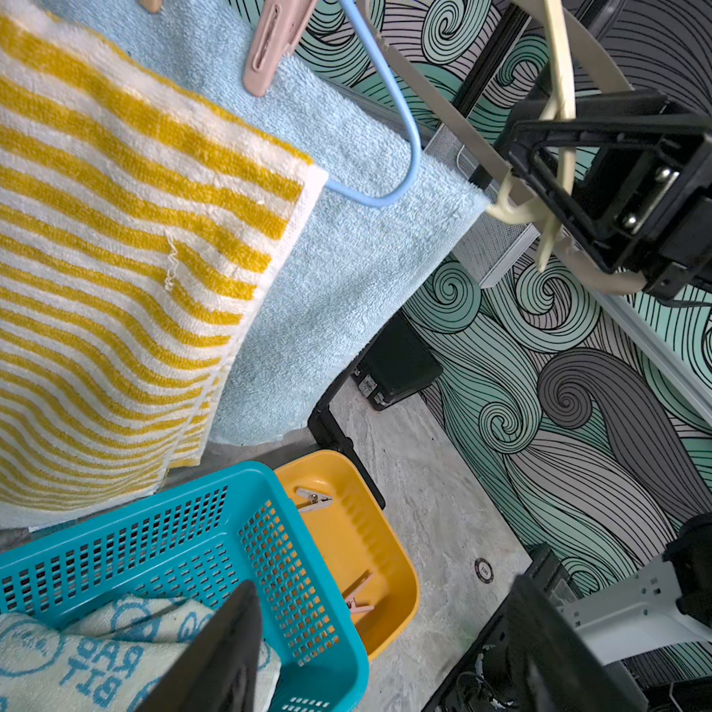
<question>The yellow-striped towel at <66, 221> sideways from the fingers: how far?
(1) right: 13.5 cm (2) left: 13.5 cm</question>
<answer>2</answer>
<question>In the image seen by the wrist camera, must the arm shift upward or downward to aim at the pink clothespin at <271, 40>?
(1) down (2) up</question>
<answer>2</answer>
<question>what's the side-to-side gap from the fingers to the pink clothespin at <271, 40>
(1) left: 5.7 cm (2) right: 5.7 cm</question>
<answer>1</answer>
<question>How much up or down, in gripper terms, separates the jaws' aim from the yellow-striped towel?
(1) down: 6.2 cm (2) up: 6.2 cm</question>
<answer>2</answer>
<question>Project the fingertip-to-pink clothespin at <271, 40> vector onto the approach axis: how long is it?
(1) 18.4 cm (2) 33.2 cm</question>
<answer>1</answer>
